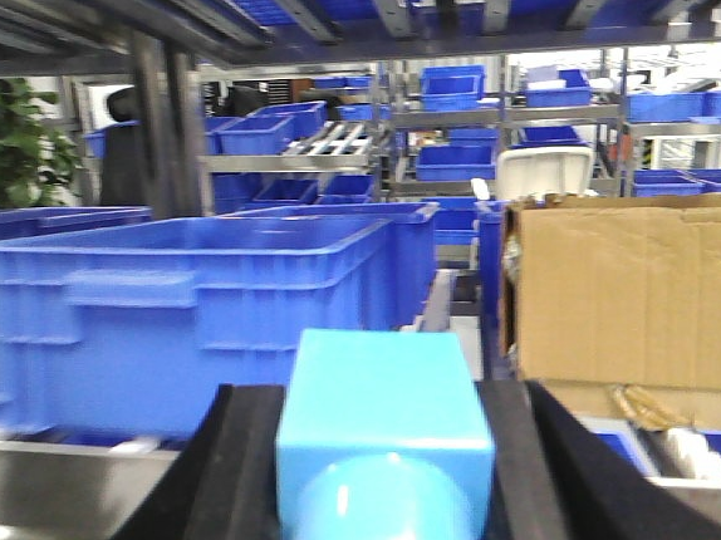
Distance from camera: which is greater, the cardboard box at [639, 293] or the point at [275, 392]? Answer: It would be the cardboard box at [639, 293].
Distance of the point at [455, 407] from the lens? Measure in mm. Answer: Somewhere near 93 millimetres.
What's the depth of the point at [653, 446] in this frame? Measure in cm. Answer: About 53.4 centimetres.
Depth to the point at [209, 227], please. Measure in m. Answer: Depth: 0.920 metres.
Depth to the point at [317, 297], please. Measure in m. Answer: Looks like 0.492 metres.
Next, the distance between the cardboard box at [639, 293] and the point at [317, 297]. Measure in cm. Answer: About 27.4 centimetres, straight-line.
